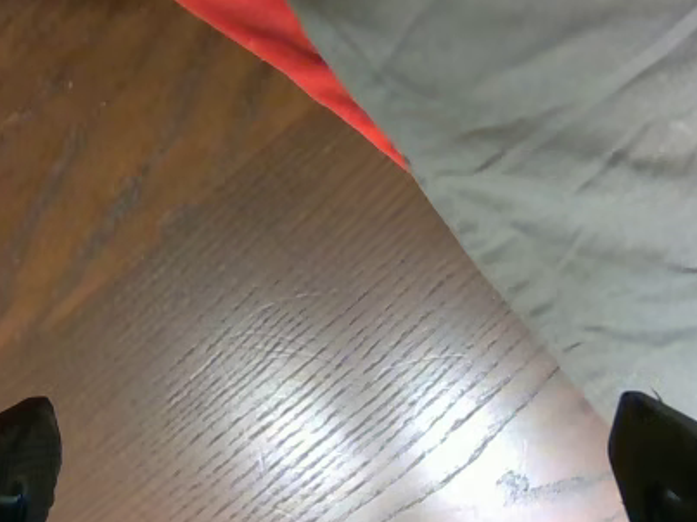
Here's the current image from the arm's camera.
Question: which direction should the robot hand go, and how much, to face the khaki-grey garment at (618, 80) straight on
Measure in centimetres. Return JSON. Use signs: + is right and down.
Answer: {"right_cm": 9.9, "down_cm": -4.0}

